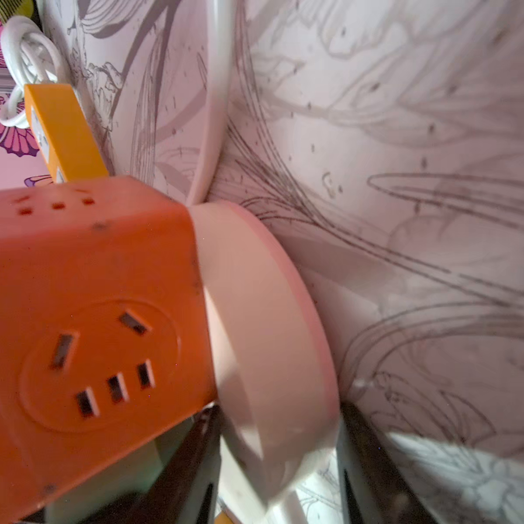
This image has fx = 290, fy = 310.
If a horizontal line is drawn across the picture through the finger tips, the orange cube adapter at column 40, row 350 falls above it.
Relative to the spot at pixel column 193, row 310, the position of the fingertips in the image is lower.
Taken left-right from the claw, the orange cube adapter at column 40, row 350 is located 5.2 cm left.
